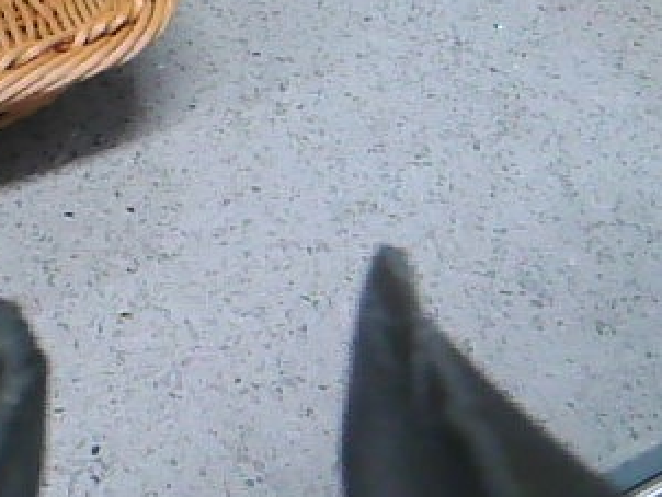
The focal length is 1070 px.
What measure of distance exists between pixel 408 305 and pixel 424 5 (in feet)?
1.00

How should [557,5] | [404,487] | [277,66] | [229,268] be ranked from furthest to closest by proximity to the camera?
[557,5], [277,66], [229,268], [404,487]

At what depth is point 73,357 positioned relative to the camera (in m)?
0.32

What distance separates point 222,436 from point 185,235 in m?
0.07

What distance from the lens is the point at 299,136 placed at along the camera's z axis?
36.5 centimetres

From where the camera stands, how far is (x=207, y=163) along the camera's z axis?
0.35 metres

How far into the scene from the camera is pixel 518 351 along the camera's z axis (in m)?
0.33

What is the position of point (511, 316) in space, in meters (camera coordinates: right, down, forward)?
(0.054, 0.020, 0.339)

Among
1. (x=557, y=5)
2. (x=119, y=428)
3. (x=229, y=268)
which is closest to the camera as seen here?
(x=119, y=428)

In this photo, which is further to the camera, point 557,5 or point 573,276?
point 557,5

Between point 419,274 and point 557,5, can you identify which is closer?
point 419,274

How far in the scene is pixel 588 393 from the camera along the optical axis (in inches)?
12.94

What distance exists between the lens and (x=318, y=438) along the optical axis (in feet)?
1.02

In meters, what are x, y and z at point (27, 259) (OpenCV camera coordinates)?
(-0.094, 0.004, 0.329)

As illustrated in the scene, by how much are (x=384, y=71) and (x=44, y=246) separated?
0.446 ft

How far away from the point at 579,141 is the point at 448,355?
0.28 m

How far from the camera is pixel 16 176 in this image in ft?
1.13

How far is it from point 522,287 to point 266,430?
93 mm

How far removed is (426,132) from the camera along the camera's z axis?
0.37 metres

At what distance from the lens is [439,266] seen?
34.5 centimetres

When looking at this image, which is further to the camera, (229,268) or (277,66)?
(277,66)

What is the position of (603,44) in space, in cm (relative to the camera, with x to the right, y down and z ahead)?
(9.9, -7.5, 40.0)
